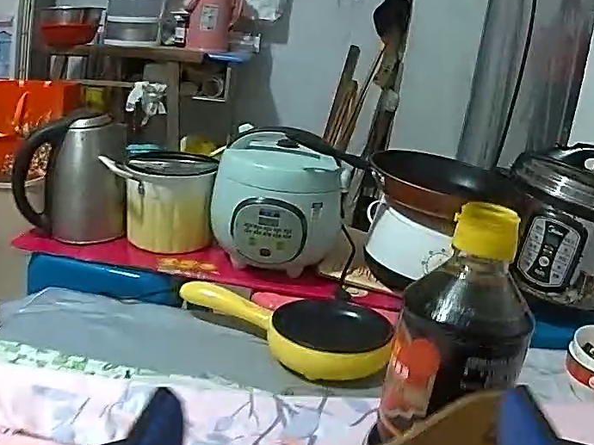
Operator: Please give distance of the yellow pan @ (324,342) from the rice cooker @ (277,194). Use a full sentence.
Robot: The real-world distance between the yellow pan @ (324,342) and the rice cooker @ (277,194) is approximately 28 centimetres.
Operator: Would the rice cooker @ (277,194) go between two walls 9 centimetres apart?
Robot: No.
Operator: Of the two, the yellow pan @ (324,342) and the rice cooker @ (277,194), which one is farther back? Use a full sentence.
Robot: From the camera's viewpoint, the farther of the yellow pan @ (324,342) and the rice cooker @ (277,194) is the rice cooker.
